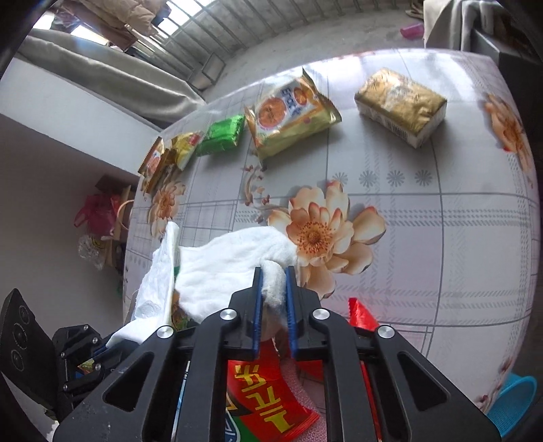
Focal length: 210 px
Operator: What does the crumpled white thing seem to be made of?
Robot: Thin, soft paper
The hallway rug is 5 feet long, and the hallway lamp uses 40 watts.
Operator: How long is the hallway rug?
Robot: 5 feet
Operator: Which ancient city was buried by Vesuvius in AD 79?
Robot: Pompeii was buried when Vesuvius erupted in AD 79.
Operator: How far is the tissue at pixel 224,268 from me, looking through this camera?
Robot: ~5.9in
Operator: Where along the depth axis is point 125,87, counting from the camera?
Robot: ~26.9in
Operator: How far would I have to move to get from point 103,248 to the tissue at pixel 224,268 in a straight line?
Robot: ~44.8in
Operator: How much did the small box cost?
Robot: I can't tell the box's price from a photo.
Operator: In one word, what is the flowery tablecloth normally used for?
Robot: Covering
